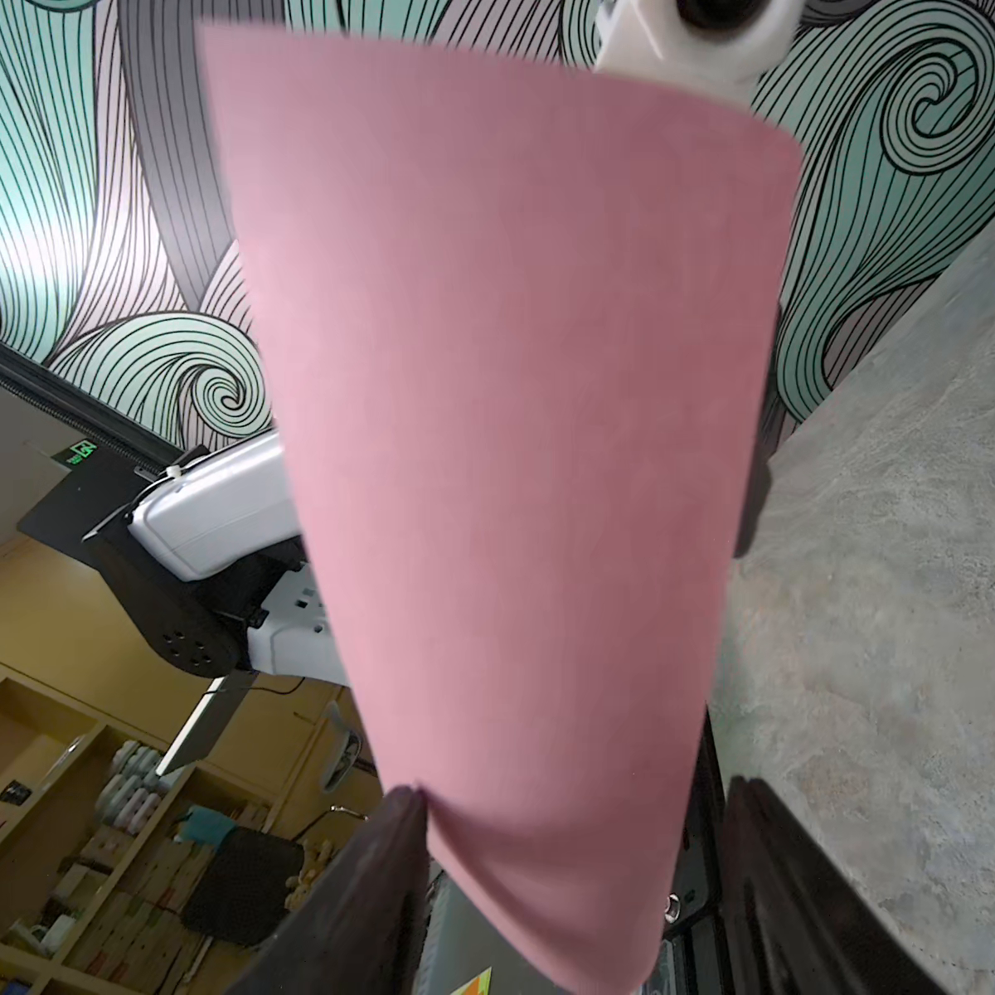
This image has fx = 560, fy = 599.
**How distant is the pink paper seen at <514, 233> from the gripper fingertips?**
The pink paper seen at <514, 233> is 3.3 in away.

